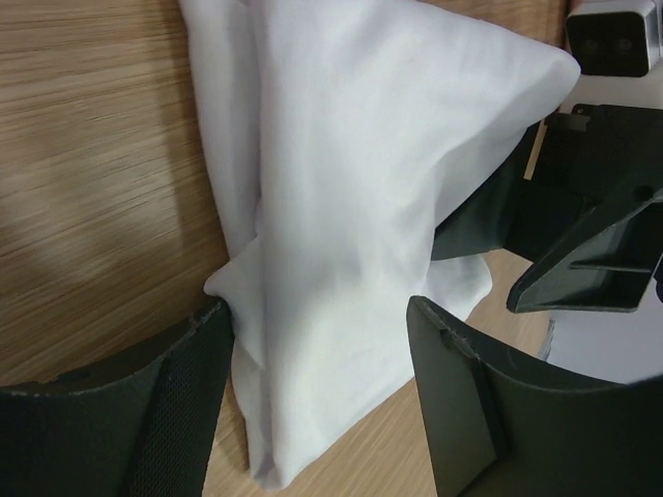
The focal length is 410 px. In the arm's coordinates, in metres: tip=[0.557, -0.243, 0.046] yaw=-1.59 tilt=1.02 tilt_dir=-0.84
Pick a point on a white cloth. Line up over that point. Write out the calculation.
White cloth: pixel (380, 108)
Spot straight below the gripper: (323, 300)
Offset right in the image: about 0.029 m
Offset up in the image: about 0.069 m
Image right, in the arm's axes = (cos(yaw), sin(yaw)) = (cos(-1.59), sin(-1.59)) = (-0.019, -1.000)
Image up, in the arm's axes = (-sin(yaw), cos(yaw)) = (1.000, -0.019)
Move = offset right * image right + offset up * image up = 0.029 * (-0.019, -1.000) + 0.069 * (1.000, -0.019) = (0.068, -0.030) m
New position = tip + move = (0.557, -0.243) + (0.068, -0.030) = (0.625, -0.273) m
Distance to move = sqrt(0.068^2 + (-0.030)^2) = 0.074 m
Lined up to begin with (within 0.02 m)? 0.074 >= 0.02, so no
